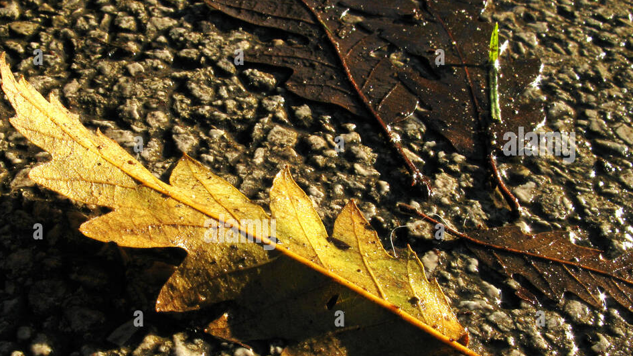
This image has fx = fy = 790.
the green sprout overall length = 0.02m.
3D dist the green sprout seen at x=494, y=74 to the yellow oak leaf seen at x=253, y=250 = 0.08m.
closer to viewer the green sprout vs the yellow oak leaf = The yellow oak leaf.
